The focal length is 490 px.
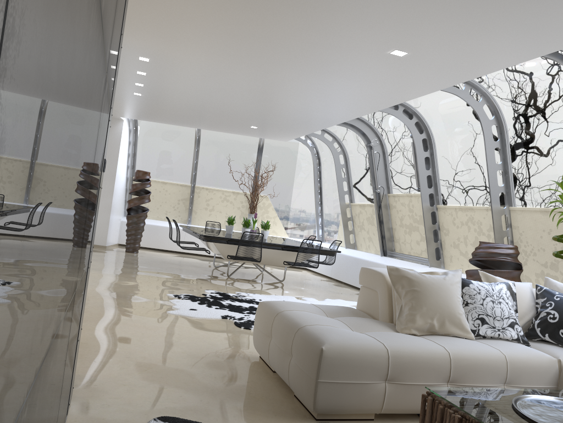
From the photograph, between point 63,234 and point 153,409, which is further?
point 153,409

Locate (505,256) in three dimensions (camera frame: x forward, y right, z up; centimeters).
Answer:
(543, 249, -50)

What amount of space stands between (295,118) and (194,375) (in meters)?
5.64

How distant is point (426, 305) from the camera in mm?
3545

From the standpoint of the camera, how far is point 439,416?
232 centimetres

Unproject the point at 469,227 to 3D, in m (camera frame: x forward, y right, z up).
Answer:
(7.22, 2.79, -0.23)

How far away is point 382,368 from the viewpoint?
2.96 m

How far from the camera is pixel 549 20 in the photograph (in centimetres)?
363

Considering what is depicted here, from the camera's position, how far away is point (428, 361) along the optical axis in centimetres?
307

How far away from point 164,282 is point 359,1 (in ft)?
16.5

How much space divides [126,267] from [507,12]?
6796 mm

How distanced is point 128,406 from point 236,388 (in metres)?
0.78

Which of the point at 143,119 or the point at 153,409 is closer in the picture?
the point at 153,409

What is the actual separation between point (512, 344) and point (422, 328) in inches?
26.5

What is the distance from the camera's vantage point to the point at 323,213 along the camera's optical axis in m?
12.5

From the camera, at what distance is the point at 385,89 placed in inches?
234

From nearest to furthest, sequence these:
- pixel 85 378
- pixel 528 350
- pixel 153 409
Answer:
1. pixel 153 409
2. pixel 85 378
3. pixel 528 350

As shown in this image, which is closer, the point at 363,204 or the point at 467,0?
the point at 467,0

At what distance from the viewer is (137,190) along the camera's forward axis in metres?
10.6

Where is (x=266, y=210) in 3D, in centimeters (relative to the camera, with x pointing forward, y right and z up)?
(1247, -37, 2)

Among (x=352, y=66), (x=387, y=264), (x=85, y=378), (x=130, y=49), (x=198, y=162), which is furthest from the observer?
(x=198, y=162)

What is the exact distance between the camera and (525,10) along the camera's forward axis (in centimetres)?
354

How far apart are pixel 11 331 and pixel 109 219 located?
10916mm
